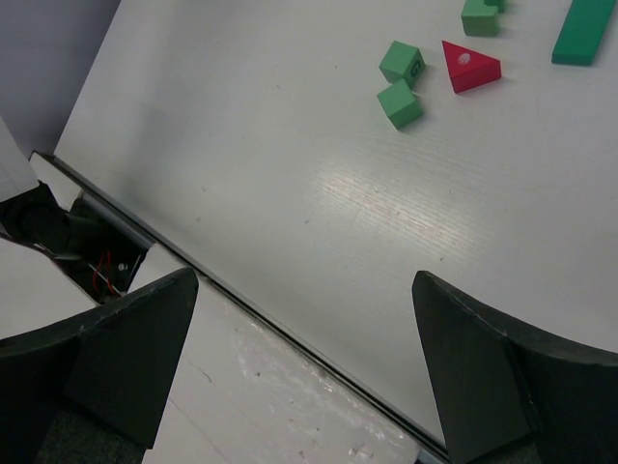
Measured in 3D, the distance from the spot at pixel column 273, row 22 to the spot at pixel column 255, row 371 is 42.4 cm.
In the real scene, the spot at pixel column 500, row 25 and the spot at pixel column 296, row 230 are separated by 27.9 cm, point to point.
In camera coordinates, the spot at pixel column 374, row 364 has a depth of 35.0 cm.
